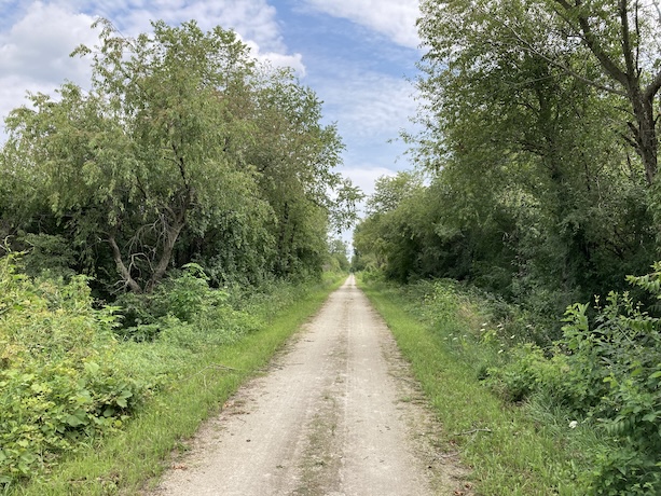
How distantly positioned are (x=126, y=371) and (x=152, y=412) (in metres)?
0.75

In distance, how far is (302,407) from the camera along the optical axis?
6.12 meters

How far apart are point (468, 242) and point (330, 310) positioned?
9.41 m

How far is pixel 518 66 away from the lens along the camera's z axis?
11.3 meters

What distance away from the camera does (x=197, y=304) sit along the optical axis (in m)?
12.2

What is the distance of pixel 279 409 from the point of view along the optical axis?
6.03 m

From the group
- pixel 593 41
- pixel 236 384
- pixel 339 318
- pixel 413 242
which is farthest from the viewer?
pixel 413 242

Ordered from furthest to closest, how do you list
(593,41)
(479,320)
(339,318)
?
(339,318) > (479,320) > (593,41)

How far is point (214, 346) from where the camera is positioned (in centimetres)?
967

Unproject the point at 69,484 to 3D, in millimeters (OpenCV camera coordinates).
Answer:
(-2142, 1943, 3723)

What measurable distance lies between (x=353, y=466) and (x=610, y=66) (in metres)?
9.71

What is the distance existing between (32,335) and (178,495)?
3852 millimetres

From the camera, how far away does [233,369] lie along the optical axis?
780 centimetres

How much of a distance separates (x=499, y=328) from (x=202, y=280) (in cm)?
802

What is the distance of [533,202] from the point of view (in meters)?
14.8

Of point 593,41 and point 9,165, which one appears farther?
point 9,165

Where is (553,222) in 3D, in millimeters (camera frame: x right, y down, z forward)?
(6303, -716, 12805)

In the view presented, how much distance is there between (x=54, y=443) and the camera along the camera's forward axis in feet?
13.9

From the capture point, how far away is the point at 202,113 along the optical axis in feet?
39.4

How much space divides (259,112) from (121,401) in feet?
53.4

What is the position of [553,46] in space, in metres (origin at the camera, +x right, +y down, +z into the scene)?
(5.33, -4.80, 10.83)

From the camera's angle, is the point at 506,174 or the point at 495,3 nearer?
the point at 495,3
